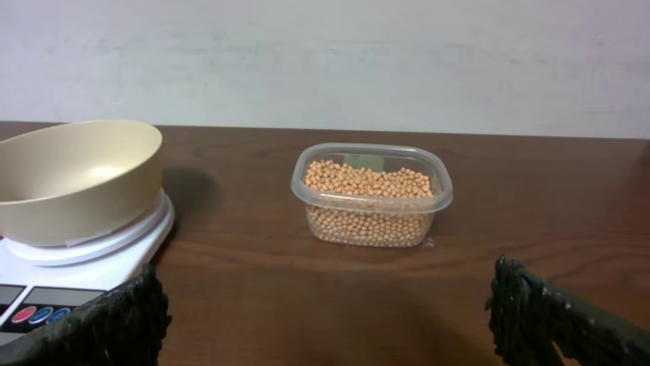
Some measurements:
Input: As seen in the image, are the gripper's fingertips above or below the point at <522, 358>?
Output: above
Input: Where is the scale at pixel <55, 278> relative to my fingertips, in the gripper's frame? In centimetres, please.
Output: 23 centimetres to the left, 12 centimetres down, 15 centimetres forward
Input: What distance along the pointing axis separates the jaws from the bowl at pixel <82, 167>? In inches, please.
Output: 11 inches
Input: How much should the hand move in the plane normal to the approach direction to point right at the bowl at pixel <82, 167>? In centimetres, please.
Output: 28 centimetres to the left, 7 centimetres down
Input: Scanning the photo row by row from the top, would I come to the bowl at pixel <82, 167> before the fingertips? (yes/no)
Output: yes
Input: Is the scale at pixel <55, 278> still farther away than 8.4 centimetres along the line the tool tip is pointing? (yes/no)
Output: yes
